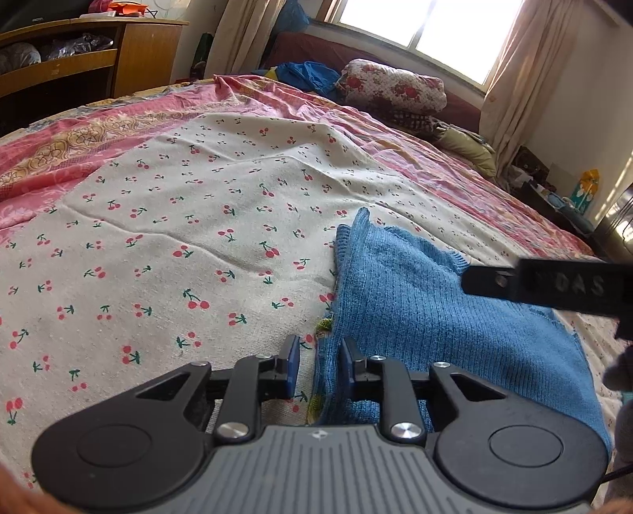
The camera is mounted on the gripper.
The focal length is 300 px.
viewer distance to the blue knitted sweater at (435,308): 20.4 cm
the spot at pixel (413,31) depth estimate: 160.9 cm
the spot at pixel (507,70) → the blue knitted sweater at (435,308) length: 225.1 cm
